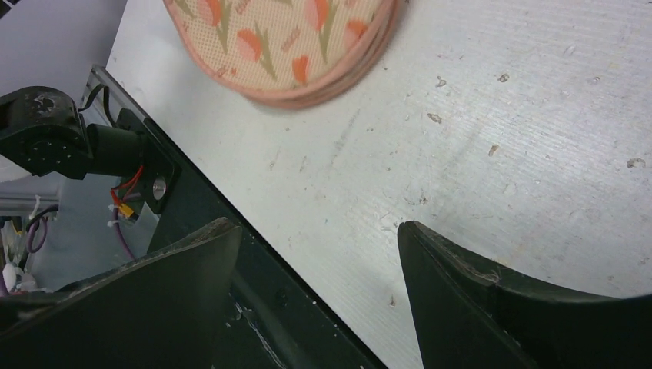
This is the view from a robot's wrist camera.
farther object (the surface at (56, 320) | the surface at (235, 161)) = the surface at (235, 161)
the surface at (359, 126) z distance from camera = 25 centimetres
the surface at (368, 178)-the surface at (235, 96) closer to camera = the surface at (368, 178)
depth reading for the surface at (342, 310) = 24 centimetres
